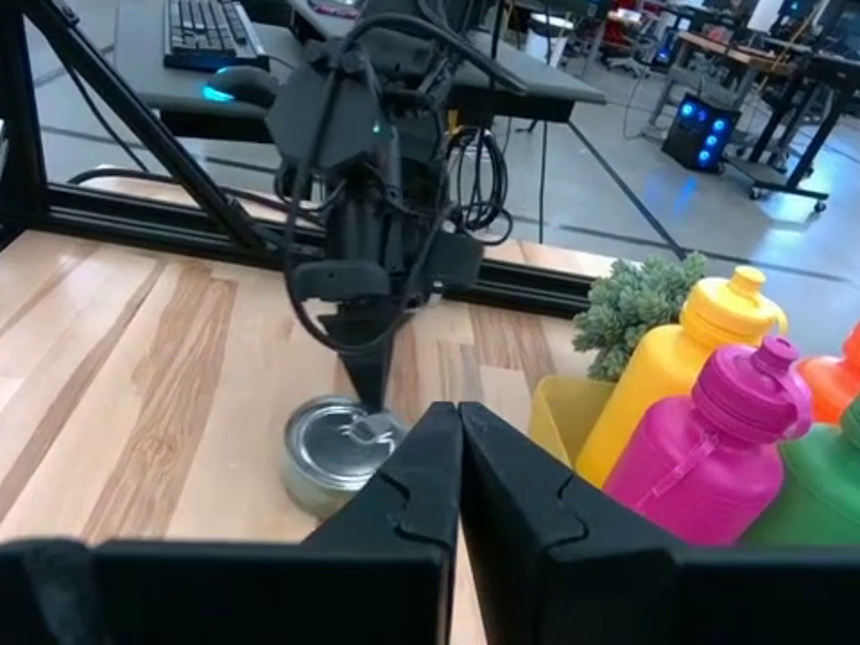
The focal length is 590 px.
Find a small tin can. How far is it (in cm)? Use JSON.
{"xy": [343, 439], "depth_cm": 39.2}
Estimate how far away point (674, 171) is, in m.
4.312
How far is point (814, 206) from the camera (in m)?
4.266
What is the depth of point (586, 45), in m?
5.590
